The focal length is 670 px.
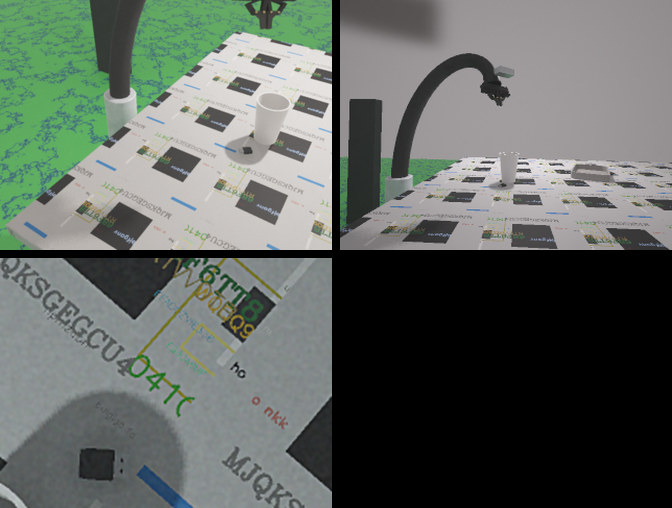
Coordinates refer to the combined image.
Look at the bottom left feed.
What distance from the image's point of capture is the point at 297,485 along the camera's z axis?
1.322ft

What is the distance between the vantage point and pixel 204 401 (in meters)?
0.40

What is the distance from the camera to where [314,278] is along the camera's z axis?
1.382ft

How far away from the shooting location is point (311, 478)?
15.93 inches

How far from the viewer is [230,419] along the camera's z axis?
15.91 inches

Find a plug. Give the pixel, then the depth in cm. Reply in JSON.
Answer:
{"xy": [103, 464], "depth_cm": 38.5}

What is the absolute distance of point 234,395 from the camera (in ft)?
1.33

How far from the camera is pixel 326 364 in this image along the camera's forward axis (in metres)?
0.41
